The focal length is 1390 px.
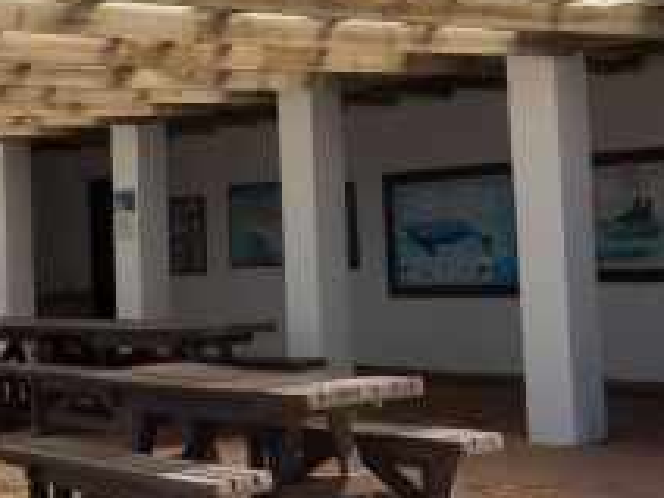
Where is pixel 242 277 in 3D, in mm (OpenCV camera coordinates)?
(-947, 295, 14732)

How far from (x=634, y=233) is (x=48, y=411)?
16.1 ft

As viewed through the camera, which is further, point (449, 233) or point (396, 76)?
point (449, 233)

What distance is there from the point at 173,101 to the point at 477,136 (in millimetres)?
2885

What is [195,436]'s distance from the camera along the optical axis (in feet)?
22.0

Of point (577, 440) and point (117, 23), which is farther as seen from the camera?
point (577, 440)

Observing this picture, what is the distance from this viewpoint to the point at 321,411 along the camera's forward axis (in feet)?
19.7

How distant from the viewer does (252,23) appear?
7541 mm

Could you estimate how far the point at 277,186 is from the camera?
46.7 ft

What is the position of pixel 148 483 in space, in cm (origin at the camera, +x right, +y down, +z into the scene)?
(-71, 91, 543)

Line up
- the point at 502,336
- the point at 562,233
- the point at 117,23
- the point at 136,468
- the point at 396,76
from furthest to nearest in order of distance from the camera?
the point at 502,336
the point at 396,76
the point at 562,233
the point at 117,23
the point at 136,468

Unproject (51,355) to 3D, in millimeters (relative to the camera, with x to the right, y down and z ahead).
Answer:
(-2284, 875, 11262)

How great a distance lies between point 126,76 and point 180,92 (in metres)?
1.18

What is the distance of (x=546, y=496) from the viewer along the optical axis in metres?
7.19

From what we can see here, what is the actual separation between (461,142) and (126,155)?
2996 millimetres

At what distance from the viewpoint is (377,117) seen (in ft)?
43.9

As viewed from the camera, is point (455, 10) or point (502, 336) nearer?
point (455, 10)

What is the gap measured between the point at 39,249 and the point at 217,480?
11.4m

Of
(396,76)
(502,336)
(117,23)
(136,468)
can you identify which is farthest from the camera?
(502,336)

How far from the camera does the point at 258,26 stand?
7.62 m

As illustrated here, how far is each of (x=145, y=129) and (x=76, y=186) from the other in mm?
4638

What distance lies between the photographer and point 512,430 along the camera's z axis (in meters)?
9.64

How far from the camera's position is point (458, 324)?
12.9 m
